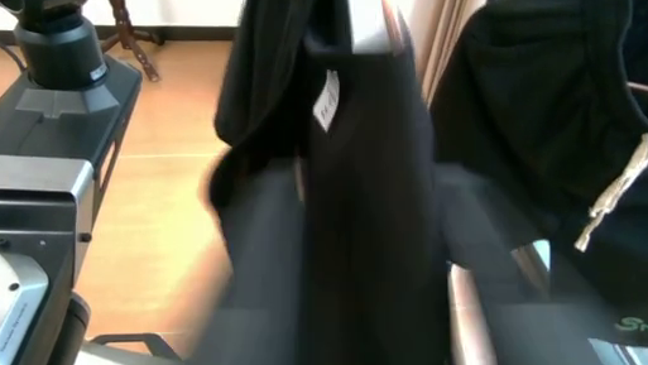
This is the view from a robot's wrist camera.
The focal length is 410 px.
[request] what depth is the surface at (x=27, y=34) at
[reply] The surface at (x=27, y=34) lies at roughly 47.4 centimetres from the camera.
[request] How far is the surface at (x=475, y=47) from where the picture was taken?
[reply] In camera coordinates, the surface at (x=475, y=47) has a depth of 44.9 centimetres.
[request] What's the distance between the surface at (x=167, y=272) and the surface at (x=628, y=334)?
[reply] The direct distance between the surface at (x=167, y=272) and the surface at (x=628, y=334) works out to 118.3 centimetres.
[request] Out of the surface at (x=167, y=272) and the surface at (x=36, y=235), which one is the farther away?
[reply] Out of the surface at (x=167, y=272) and the surface at (x=36, y=235), the one further from the camera is the surface at (x=167, y=272).
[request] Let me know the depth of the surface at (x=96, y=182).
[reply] The surface at (x=96, y=182) lies at roughly 45.4 centimetres from the camera.
